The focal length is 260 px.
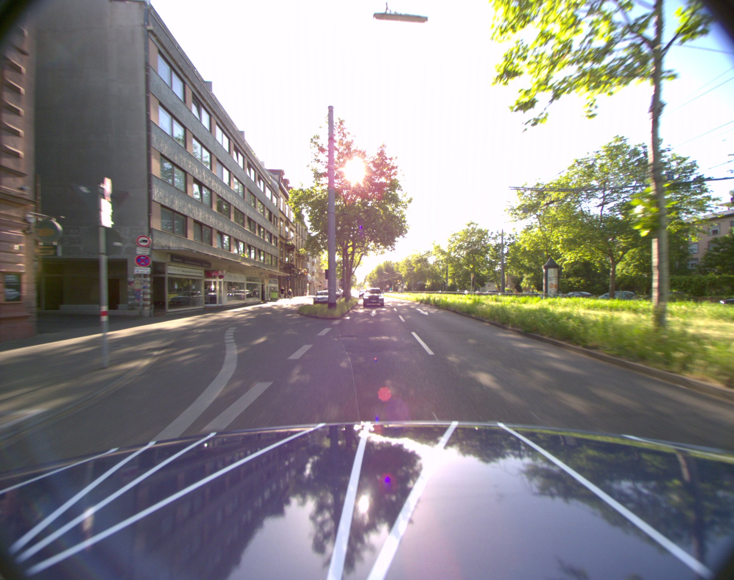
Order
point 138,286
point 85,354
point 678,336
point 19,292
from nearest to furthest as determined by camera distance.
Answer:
point 678,336 → point 85,354 → point 19,292 → point 138,286

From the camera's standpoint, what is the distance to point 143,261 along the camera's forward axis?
12904 millimetres

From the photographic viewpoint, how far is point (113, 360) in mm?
6417

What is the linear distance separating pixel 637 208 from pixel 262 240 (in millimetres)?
30482

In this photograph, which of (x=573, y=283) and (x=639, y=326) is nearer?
(x=639, y=326)

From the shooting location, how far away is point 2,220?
24.7 ft

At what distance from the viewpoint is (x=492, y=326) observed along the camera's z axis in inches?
335

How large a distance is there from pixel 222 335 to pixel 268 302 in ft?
65.5

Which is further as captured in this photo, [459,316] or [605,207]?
[605,207]

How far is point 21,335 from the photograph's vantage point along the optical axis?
308 inches

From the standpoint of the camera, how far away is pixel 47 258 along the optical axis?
8.19 m

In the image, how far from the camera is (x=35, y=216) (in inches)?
332

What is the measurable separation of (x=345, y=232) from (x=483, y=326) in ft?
44.9

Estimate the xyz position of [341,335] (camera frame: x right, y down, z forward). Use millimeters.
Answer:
(-976, 1543, 9326)

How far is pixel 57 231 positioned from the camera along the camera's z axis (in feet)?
26.9

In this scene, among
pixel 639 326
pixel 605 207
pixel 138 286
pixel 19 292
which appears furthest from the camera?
pixel 605 207

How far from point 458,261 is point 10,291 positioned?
2382 inches

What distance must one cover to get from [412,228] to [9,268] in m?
22.2

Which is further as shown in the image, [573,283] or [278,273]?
[573,283]

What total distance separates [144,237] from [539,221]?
4194cm

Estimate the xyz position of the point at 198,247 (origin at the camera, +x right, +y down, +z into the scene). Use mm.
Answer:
(-11386, -3042, 17312)

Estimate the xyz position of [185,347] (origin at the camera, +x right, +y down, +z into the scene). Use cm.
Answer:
(-553, 166, 778)

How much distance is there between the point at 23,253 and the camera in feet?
26.4
